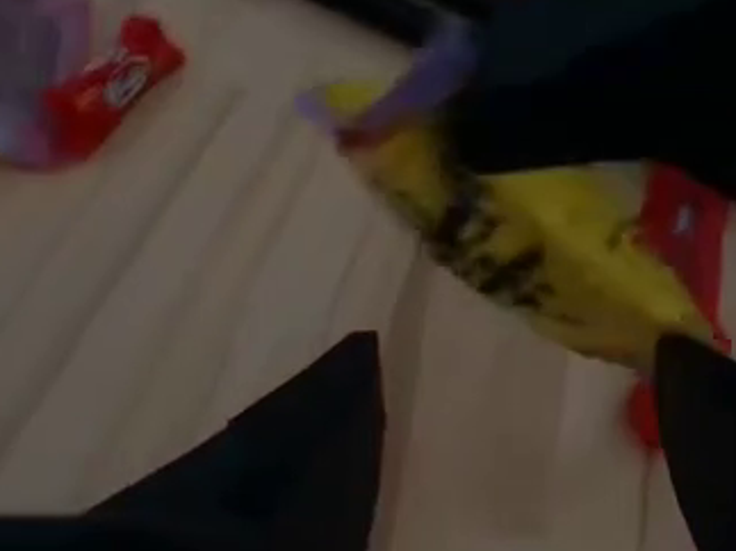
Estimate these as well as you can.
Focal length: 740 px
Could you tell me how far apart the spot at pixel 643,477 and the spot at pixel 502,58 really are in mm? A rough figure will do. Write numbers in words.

Three hundred two millimetres.

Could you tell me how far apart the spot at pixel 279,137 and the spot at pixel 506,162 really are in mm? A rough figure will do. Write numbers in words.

Three hundred one millimetres.

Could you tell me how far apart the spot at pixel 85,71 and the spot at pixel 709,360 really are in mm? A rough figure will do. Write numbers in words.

Three hundred thirty-eight millimetres.

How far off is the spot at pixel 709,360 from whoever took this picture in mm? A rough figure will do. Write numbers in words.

Ninety-one millimetres.

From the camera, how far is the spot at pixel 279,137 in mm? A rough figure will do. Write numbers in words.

Three hundred ninety-one millimetres.

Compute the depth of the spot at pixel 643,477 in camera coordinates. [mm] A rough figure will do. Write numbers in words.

Three hundred forty-four millimetres.

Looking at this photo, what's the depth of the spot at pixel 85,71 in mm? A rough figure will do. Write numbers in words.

Three hundred sixty millimetres.

